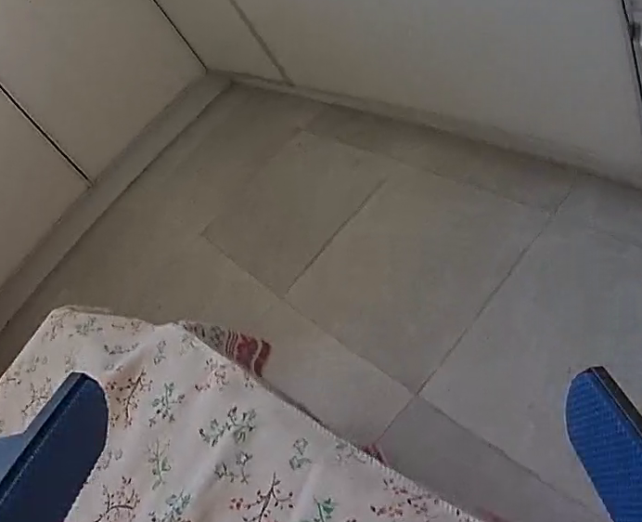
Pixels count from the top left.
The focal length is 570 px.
Let me know the depth of the spot at pixel (382,378). I need it in inches. A rough figure will do.
=> It's about 27 inches away.
Find the difference in distance from the camera, the spot at pixel (157,167) versus the spot at pixel (120,400). I need it in inches. A rough figure will do.
=> The spot at pixel (157,167) sits 34 inches further back.
How far apart are the spot at pixel (228,403) and the spot at pixel (114,184) in real space, point to point (inches)? A rough figure will do.
=> They're about 41 inches apart.
Could you estimate how far the spot at pixel (114,184) is from the camera (inches)? A rough figure will do.
=> Estimated at 53 inches.
Which lies at the greater depth: the spot at pixel (544,512) or the spot at pixel (228,403)?
=> The spot at pixel (544,512), it's more distant.
Kindly provide the distance between the spot at pixel (276,315) and the spot at pixel (157,167). I need it in inches. A rough figure will do.
=> I get 27 inches.
How far does the spot at pixel (276,315) lie from the point of view of this shot (inches)? A rough figure will do.
=> Its depth is about 34 inches.
So how far is the spot at pixel (544,512) from the spot at pixel (382,378) (inches)? A rough figure will do.
=> That's roughly 10 inches.
